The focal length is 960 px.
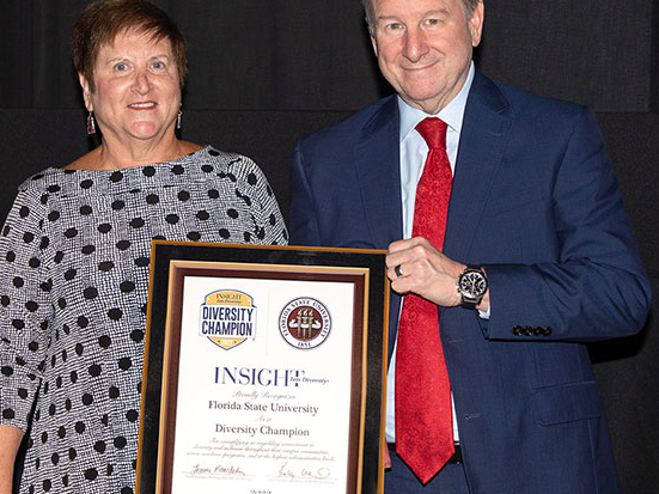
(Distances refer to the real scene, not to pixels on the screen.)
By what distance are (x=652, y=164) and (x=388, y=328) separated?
42.5 inches

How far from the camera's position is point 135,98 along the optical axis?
1.80 meters

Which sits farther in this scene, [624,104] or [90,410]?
[624,104]

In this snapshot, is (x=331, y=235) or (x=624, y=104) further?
(x=624, y=104)

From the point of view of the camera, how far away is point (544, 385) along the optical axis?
164 centimetres

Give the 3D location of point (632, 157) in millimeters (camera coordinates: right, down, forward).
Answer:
(742, -220, 2405)

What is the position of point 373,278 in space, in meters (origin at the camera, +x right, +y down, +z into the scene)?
(0.07, 0.05, 1.56)

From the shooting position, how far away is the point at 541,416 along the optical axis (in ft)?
5.32

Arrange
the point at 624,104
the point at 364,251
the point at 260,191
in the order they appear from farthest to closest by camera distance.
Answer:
the point at 624,104
the point at 260,191
the point at 364,251

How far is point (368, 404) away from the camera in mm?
1544

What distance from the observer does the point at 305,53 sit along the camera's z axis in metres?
2.79

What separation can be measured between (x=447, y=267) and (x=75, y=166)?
0.80 m

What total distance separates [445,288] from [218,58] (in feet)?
4.86

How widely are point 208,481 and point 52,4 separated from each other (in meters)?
1.83

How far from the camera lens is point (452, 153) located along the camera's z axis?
1731mm

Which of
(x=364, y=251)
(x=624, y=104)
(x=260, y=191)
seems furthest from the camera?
(x=624, y=104)

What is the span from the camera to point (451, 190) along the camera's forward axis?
5.47 feet

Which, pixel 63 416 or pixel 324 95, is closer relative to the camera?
pixel 63 416

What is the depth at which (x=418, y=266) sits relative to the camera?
154 cm

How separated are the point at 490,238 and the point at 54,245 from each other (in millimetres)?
800

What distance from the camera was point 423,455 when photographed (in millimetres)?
1619

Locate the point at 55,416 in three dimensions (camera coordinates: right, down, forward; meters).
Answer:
(-0.50, 0.31, 1.72)

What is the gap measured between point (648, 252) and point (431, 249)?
1057mm
